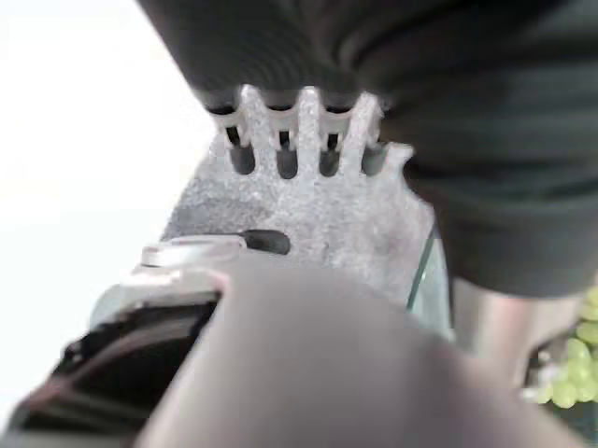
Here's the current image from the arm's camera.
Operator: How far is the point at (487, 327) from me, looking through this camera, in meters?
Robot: 0.085 metres
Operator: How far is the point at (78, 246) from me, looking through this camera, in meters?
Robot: 0.552 metres
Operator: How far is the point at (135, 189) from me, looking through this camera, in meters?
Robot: 0.620 metres
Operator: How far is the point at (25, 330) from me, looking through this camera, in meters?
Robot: 0.499 metres
